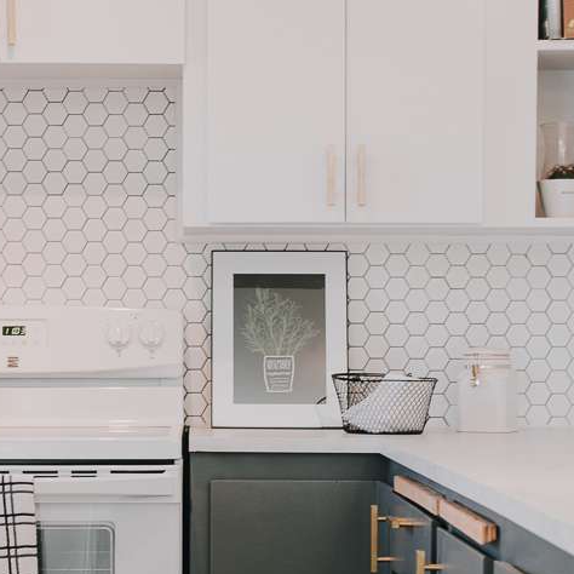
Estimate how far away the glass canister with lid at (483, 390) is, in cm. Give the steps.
Opposite edges: (487, 348), (487, 432)
Real span ≈ 17.8 cm
Span in the image = 432 - 348 = 84 px
Focal length ≈ 1610 px
Distance from the camera = focal length · real span / span in the image = 1610 · 17.8 / 84 = 341.2 cm
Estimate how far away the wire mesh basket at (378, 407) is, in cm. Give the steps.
Opposite edges: (333, 386), (435, 390)
Real span ≈ 20.7 cm
Span in the image = √((435 - 333)² + (390 - 386)²) = 102 px
Distance from the camera = focal length · real span / span in the image = 1610 · 20.7 / 102 = 326.7 cm
